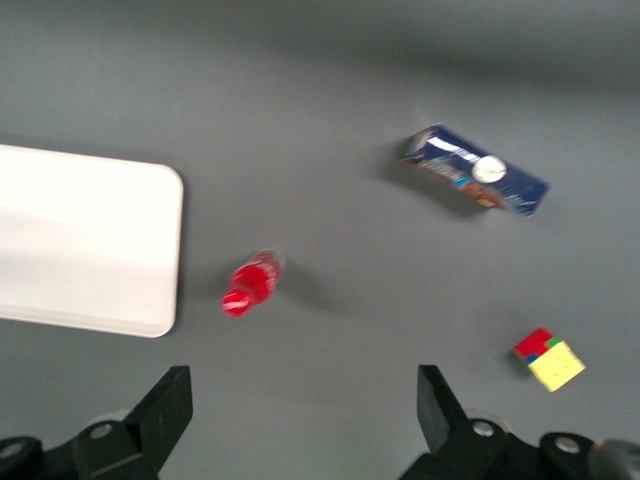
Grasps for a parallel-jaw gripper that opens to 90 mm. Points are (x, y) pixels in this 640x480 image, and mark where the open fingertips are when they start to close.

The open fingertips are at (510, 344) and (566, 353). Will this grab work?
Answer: No

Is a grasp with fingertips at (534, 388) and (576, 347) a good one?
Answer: Yes

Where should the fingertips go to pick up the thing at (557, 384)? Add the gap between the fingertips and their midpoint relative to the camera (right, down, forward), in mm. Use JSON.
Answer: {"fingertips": [[523, 373], [567, 341]], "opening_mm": 81, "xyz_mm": [338, 180, 585]}

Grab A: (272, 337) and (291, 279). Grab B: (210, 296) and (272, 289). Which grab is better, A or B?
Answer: B

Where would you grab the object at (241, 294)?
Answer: [[226, 272], [266, 311]]

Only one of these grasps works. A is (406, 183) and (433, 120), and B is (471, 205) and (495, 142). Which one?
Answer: B

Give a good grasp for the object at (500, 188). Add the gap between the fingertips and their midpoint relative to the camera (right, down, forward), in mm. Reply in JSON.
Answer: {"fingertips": [[467, 199], [485, 140]], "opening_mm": 74, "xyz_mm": [189, -87, 477]}

